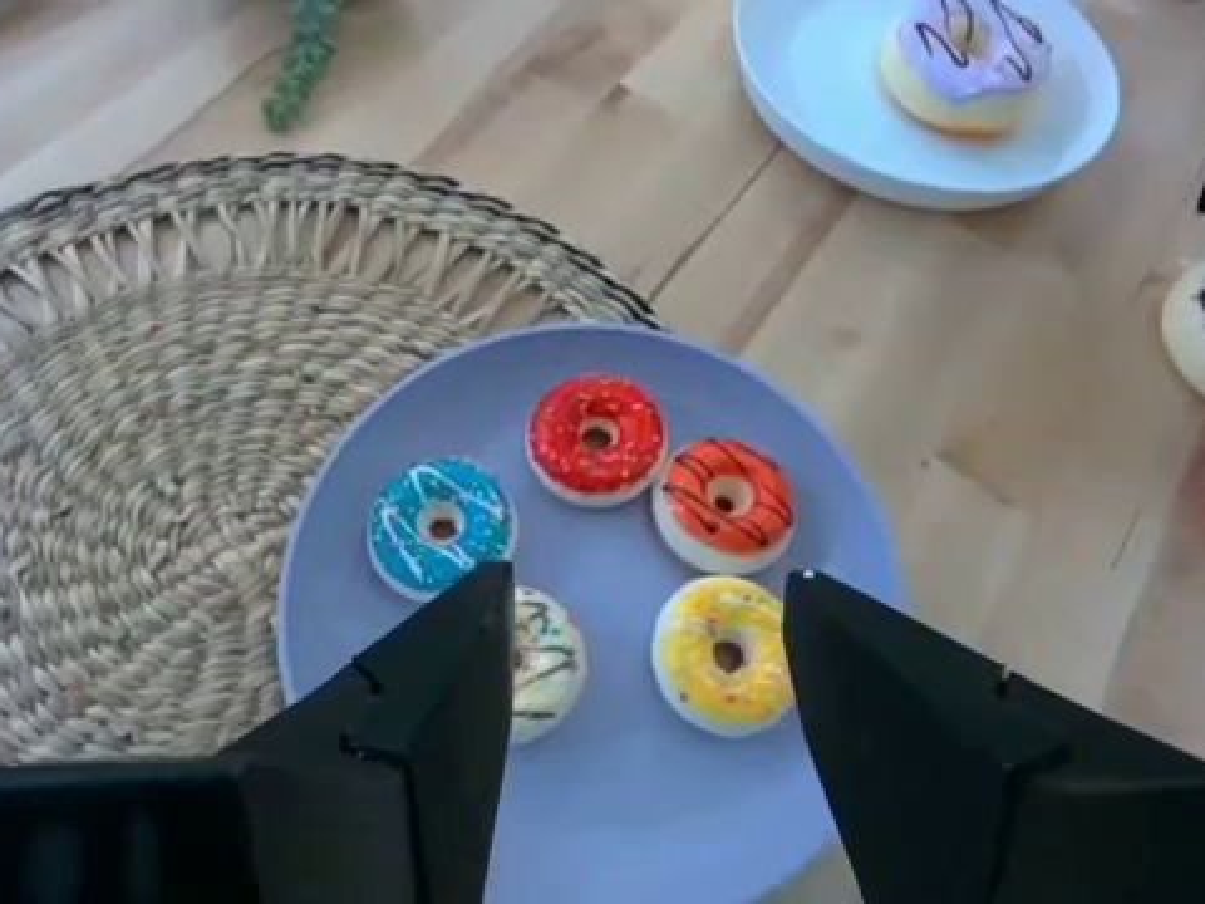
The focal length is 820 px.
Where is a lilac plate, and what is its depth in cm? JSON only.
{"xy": [342, 566], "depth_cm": 26.7}
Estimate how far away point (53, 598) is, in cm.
27.2
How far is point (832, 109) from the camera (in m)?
0.412
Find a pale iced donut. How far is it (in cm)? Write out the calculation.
Location: (980, 48)
Endpoints: (882, 69), (1048, 69)
Size in the image = 1048 - 882 = 166 px
Real size ≈ 7.9 cm
Distance from the camera = focal length * real size / size in the image = 820 * 7.9 / 166 = 39.0 cm
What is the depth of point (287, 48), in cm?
39.3
